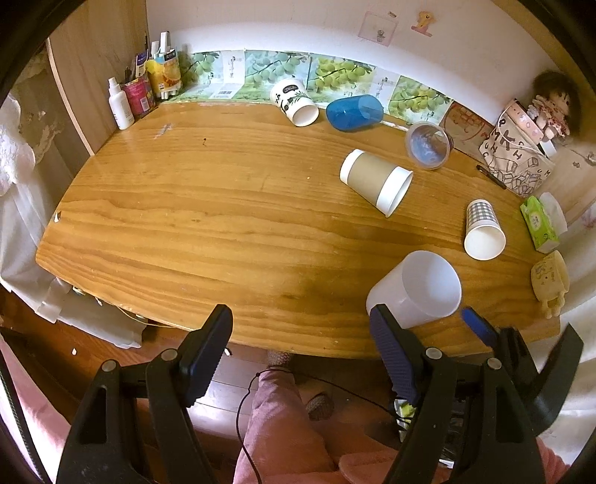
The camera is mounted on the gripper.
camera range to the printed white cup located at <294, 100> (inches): 13
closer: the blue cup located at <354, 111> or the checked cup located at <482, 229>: checked cup
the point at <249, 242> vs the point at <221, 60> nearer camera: point at <249, 242>
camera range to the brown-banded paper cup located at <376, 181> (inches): 10
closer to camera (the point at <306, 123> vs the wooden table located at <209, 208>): wooden table located at <209, 208>
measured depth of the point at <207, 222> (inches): 11
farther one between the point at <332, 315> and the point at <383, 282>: point at <332, 315>
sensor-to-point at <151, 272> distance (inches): 9
